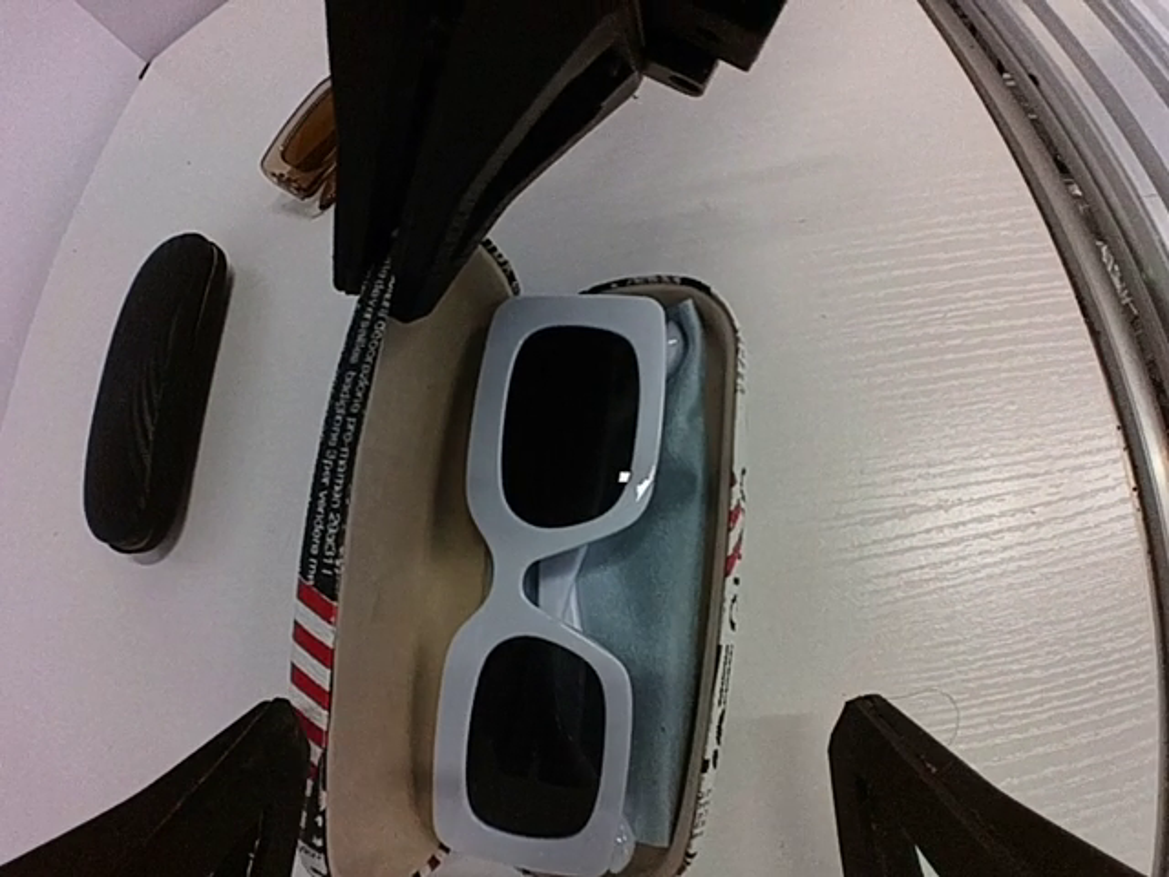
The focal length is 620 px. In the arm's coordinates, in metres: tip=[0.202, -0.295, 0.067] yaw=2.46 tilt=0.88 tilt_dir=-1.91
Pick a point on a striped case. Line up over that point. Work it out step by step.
Striped case: at (735, 530)
Spot straight below the gripper: (627, 728)
Gap right in the picture ~ 0.024 m
Gap up in the picture ~ 0.044 m
Picture right, in the arm's axes = (cos(yaw), sin(yaw)) = (cos(2.46), sin(2.46)) = (-0.777, 0.630)
Picture up, in the arm's axes = (-sin(yaw), cos(yaw)) = (-0.630, -0.777)
Move = gap right * picture right + gap up * picture up = 0.024 * (-0.777, 0.630) + 0.044 * (-0.630, -0.777) = (-0.046, -0.019) m
Goal = tip + move = (0.202, -0.295) + (-0.046, -0.019) = (0.156, -0.314) m
Distance to move = sqrt((-0.046)**2 + (-0.019)**2) = 0.050 m
Lined up before the move (within 0.02 m)? 0.050 >= 0.02, so no
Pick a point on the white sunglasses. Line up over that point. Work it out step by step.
White sunglasses: at (548, 585)
Spot straight below the gripper: (627, 728)
Gap right in the picture ~ -0.017 m
Gap up in the picture ~ 0.032 m
Picture right, in the arm's axes = (cos(yaw), sin(yaw)) = (cos(2.46), sin(2.46)) = (-0.777, 0.630)
Picture up, in the arm's axes = (-sin(yaw), cos(yaw)) = (-0.630, -0.777)
Move = gap right * picture right + gap up * picture up = -0.017 * (-0.777, 0.630) + 0.032 * (-0.630, -0.777) = (-0.007, -0.036) m
Goal = tip + move = (0.202, -0.295) + (-0.007, -0.036) = (0.195, -0.331) m
Distance to move = sqrt((-0.007)**2 + (-0.036)**2) = 0.037 m
Lined up before the move (within 0.02 m)? 0.037 >= 0.02, so no
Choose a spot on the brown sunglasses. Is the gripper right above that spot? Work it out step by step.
Brown sunglasses: at (302, 156)
Spot straight below the gripper: (627, 728)
Gap right in the picture ~ -0.153 m
Gap up in the picture ~ 0.233 m
Picture right, in the arm's axes = (cos(yaw), sin(yaw)) = (cos(2.46), sin(2.46)) = (-0.777, 0.630)
Picture up, in the arm's axes = (-sin(yaw), cos(yaw)) = (-0.630, -0.777)
Move = gap right * picture right + gap up * picture up = -0.153 * (-0.777, 0.630) + 0.233 * (-0.630, -0.777) = (-0.028, -0.277) m
Goal = tip + move = (0.202, -0.295) + (-0.028, -0.277) = (0.174, -0.572) m
Distance to move = sqrt((-0.028)**2 + (-0.277)**2) = 0.278 m
Lined up (within 0.02 m)? 0.278 >= 0.02, so no
